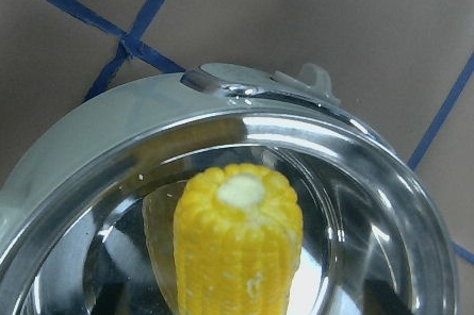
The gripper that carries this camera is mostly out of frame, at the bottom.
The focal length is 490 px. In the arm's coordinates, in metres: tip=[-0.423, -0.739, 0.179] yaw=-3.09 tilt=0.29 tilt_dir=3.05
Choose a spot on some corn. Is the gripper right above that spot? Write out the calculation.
Corn: at (238, 219)
Spot straight below the gripper: (181, 217)
Error right in the picture ≈ 0.024 m
Error up in the picture ≈ 0.002 m
Picture right, in the arm's axes = (cos(yaw), sin(yaw)) = (cos(-3.09), sin(-3.09)) = (-0.999, -0.052)
Picture up, in the arm's axes = (-sin(yaw), cos(yaw)) = (0.052, -0.999)
Move = error right × picture right + error up × picture up = 0.024 × (-0.999, -0.052) + 0.002 × (0.052, -0.999) = (-0.024, -0.003) m
New position = tip + move = (-0.423, -0.739) + (-0.024, -0.003) = (-0.447, -0.742) m
Length of the move = √((-0.024)² + (-0.003)²) = 0.024 m
Lined up (within 0.02 m)? 0.024 ≥ 0.02, so no
